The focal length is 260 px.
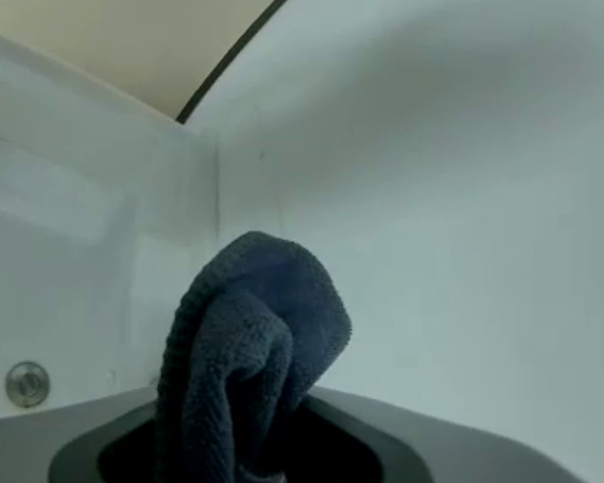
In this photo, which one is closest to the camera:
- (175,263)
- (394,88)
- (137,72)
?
(394,88)

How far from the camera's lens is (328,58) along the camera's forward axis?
387mm

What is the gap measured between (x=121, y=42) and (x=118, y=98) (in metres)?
0.369

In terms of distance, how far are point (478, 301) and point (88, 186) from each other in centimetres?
50.1

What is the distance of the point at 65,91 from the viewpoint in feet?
0.977

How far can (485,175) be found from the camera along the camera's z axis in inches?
8.23

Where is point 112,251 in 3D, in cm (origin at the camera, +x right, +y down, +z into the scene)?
(-28.7, 1.3, 33.8)

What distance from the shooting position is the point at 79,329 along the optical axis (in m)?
0.301

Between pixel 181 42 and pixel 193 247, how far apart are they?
0.629m

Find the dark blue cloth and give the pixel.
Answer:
(251, 338)

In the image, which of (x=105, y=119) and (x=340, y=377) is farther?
(x=105, y=119)

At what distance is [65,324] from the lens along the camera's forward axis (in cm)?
29.4

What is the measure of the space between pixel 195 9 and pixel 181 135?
0.424m

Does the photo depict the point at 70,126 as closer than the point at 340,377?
No

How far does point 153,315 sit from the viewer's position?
0.321 m

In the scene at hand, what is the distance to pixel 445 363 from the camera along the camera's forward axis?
18.4cm

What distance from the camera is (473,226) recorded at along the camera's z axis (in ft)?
0.672

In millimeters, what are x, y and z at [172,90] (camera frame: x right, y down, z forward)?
(-383, -479, 690)
